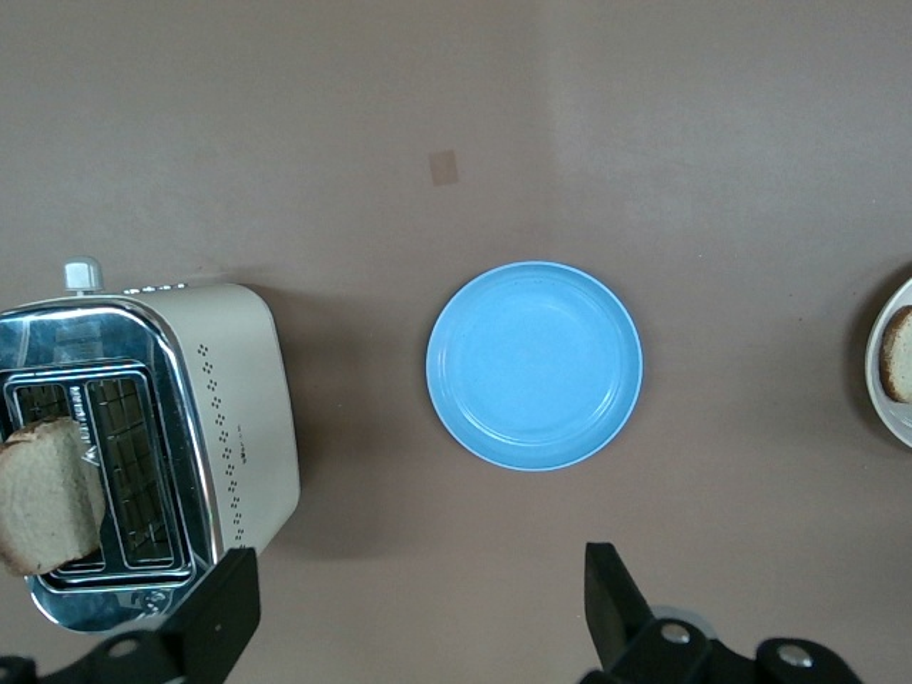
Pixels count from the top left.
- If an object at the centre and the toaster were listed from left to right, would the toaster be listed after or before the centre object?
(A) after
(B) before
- (B) before
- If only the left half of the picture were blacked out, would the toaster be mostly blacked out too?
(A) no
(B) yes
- (B) yes
